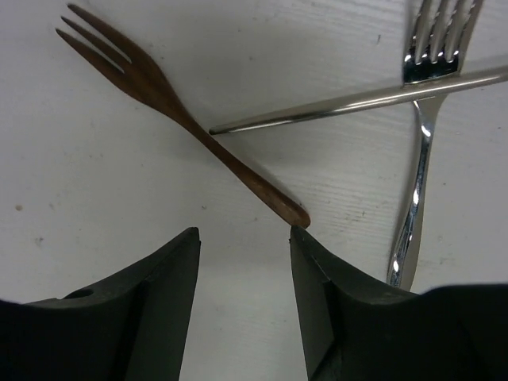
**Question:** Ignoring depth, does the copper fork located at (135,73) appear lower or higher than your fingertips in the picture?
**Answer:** The copper fork located at (135,73) is higher in the picture.

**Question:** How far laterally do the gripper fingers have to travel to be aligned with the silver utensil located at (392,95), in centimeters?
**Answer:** 7.3 cm to the right to line up with the silver utensil located at (392,95).

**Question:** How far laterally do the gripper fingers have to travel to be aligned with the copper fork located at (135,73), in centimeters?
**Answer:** 5.6 cm to the left to line up with the copper fork located at (135,73).

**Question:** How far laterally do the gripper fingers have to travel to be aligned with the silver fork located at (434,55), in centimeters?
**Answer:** 8.8 cm to the right to line up with the silver fork located at (434,55).

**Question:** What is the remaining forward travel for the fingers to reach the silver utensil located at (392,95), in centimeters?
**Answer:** The silver utensil located at (392,95): 5.3 cm.

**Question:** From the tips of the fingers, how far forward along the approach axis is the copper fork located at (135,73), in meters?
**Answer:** Roughly 0.069 m.

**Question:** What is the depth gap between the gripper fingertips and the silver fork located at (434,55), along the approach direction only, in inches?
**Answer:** 2.3 in along the approach axis.

